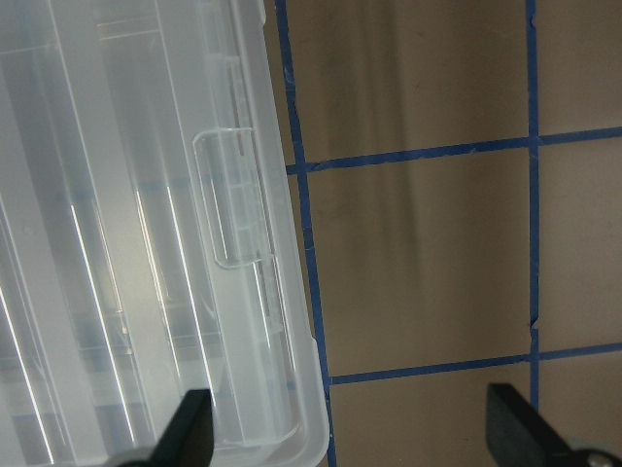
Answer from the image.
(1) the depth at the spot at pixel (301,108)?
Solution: 0.445 metres.
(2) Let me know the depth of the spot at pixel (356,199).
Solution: 0.466 metres.
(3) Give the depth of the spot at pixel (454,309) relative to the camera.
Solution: 0.495 metres.
